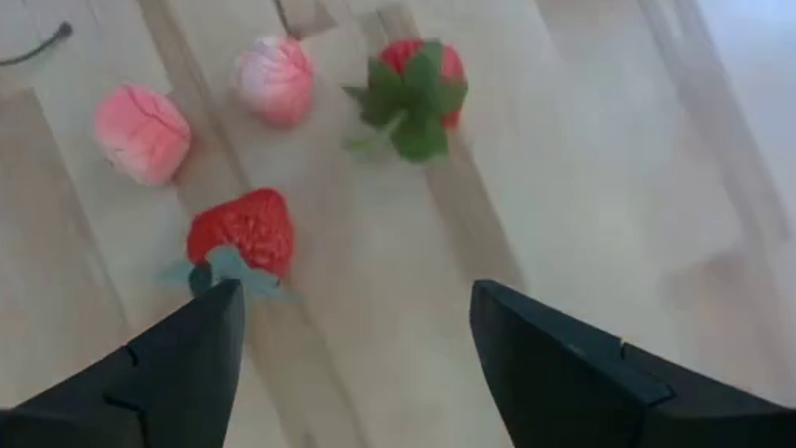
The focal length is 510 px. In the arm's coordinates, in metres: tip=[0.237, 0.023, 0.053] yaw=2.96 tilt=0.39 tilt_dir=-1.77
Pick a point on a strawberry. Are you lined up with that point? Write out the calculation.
Strawberry: pixel (245, 233)
Going straight down, the gripper lands at: (352, 277)
Offset right in the image ~ -0.033 m
Offset up in the image ~ 0.015 m
Image right, in the arm's axes = (cos(yaw), sin(yaw)) = (cos(2.96), sin(2.96)) = (-0.984, 0.181)
Image up, in the arm's axes = (-sin(yaw), cos(yaw)) = (-0.181, -0.984)
Move = offset right * image right + offset up * image up = -0.033 * (-0.984, 0.181) + 0.015 * (-0.181, -0.984) = (0.030, -0.021) m
Goal = tip + move = (0.237, 0.023) + (0.030, -0.021) = (0.267, 0.002) m
Distance to move = sqrt(0.030**2 + (-0.021)**2) = 0.037 m
Lined up (within 0.02 m)? 0.037 >= 0.02, so no
